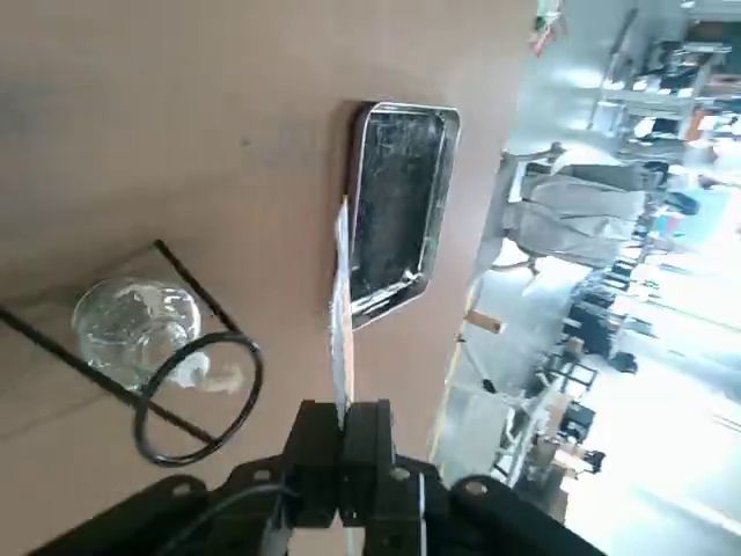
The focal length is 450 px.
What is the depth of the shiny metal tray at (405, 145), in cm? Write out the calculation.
Physical size ≈ 26.2 cm
Edge pixels: (388, 312), (409, 104)
Size in pixels = √((409 − 388)² + (312 − 104)²) = 209 px
Distance from the camera = focal length × physical size / size in pixels = 450 × 26.2 / 209 = 56.4 cm
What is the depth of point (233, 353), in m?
0.426
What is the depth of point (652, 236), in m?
5.936
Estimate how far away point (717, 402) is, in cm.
549.6
